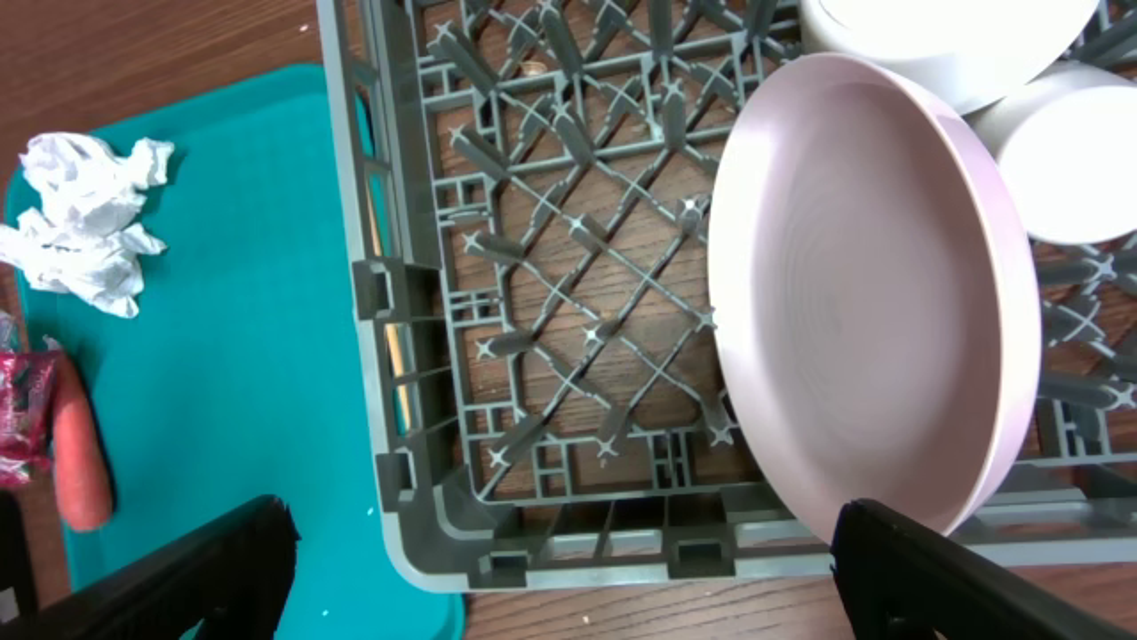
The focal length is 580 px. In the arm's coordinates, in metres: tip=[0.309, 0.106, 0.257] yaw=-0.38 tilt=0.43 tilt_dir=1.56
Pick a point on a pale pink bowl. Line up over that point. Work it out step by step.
Pale pink bowl: pixel (874, 290)
Going straight down, the gripper lands at: (637, 364)
Error right in the picture ~ 0.095 m
Error up in the picture ~ 0.042 m
Picture right, in the arm's axes = (cos(yaw), sin(yaw)) = (cos(-0.38), sin(-0.38)) = (0.929, -0.371)
Picture up, in the arm's axes = (-sin(yaw), cos(yaw)) = (0.371, 0.929)
Move = error right * picture right + error up * picture up = 0.095 * (0.929, -0.371) + 0.042 * (0.371, 0.929) = (0.104, 0.004) m
New position = tip + move = (0.309, 0.106) + (0.104, 0.004) = (0.413, 0.110) m
Length of the move = sqrt(0.104**2 + 0.004**2) = 0.104 m
Lined up already (within 0.02 m)? 0.104 >= 0.02, so no
